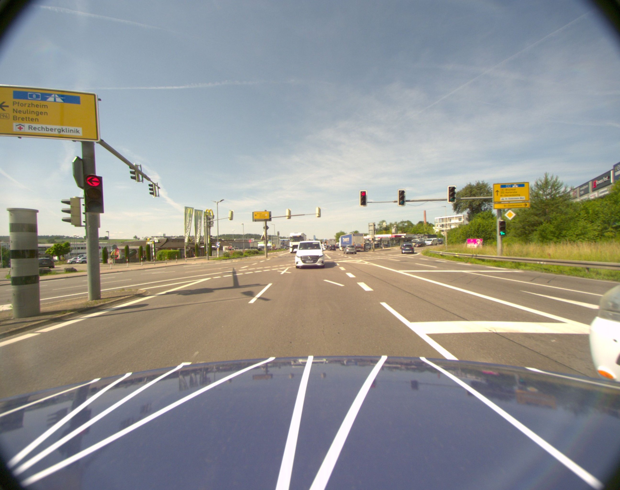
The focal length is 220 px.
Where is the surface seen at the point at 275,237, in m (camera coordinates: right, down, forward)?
(-10.41, -2.81, 62.94)

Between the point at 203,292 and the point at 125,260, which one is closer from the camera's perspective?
the point at 203,292

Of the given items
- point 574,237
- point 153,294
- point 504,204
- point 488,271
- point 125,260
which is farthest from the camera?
point 125,260

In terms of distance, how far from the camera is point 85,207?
20.6ft

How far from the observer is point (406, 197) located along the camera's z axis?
56.7 feet

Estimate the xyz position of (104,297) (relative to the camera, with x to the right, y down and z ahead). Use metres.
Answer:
(-7.66, 1.85, 8.07)

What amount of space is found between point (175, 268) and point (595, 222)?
42952mm

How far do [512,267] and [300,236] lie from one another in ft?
103

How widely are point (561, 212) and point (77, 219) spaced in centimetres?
4113

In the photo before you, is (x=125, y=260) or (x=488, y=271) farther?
(x=125, y=260)

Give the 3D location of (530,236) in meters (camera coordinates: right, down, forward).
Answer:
(30.30, -1.44, 30.15)

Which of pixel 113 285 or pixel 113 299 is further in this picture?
pixel 113 285

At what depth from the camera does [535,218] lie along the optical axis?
25544mm

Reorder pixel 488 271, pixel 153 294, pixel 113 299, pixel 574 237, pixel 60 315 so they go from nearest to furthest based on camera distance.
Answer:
1. pixel 60 315
2. pixel 113 299
3. pixel 153 294
4. pixel 488 271
5. pixel 574 237

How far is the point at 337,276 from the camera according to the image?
11133mm

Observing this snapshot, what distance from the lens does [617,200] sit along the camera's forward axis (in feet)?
77.4

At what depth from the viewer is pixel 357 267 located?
14.9 metres

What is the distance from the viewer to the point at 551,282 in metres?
9.39

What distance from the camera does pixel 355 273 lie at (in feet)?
39.3

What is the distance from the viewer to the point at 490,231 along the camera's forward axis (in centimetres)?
3293

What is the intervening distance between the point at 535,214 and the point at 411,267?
2347 cm

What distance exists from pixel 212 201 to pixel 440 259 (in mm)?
31406

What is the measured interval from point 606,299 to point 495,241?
32.3 metres
